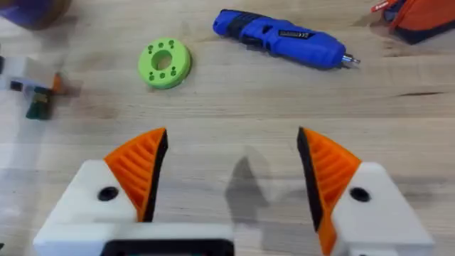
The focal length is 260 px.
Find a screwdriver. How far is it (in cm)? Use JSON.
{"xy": [307, 45], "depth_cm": 36.4}
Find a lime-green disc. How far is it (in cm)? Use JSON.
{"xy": [166, 52], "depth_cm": 43.9}
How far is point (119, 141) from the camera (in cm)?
43.3
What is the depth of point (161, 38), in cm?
46.8
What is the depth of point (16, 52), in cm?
53.1
